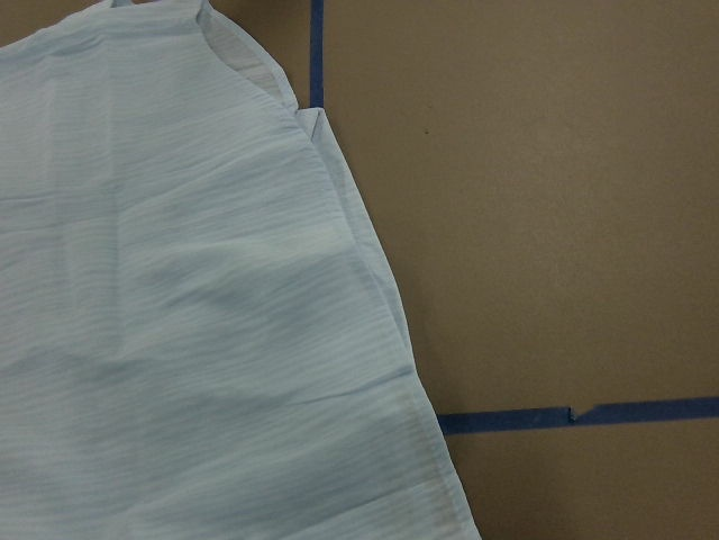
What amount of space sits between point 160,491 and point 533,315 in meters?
0.216

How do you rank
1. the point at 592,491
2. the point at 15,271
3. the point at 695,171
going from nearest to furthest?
the point at 592,491 → the point at 695,171 → the point at 15,271

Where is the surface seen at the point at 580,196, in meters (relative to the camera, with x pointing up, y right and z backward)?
(0.043, 0.130, -0.309)

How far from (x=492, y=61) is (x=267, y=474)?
0.300 m

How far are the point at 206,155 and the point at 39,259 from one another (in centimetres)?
12.9

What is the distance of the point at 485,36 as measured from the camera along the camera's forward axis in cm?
37.1

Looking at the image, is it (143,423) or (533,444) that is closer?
(533,444)

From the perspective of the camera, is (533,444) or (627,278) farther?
(627,278)

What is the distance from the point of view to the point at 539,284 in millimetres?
290

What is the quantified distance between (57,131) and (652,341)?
0.423 metres

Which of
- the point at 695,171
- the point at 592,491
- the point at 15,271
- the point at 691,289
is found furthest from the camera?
the point at 15,271

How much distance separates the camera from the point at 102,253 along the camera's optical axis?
0.338 m

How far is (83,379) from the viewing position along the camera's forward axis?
0.981 ft

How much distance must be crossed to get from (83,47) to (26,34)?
0.068m

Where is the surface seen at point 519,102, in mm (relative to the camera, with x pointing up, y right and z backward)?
(109, 105, -343)

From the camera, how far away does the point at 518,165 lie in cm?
32.4

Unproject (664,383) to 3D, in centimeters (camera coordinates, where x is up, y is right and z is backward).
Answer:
(-5.7, 15.2, -25.9)

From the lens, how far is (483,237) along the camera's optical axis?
1.005 feet

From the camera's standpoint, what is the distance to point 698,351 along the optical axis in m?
0.263

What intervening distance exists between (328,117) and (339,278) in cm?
12.6

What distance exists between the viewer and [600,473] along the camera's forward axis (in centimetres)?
24.7

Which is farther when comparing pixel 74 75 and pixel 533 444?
pixel 74 75

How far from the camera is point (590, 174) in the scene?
0.314 meters
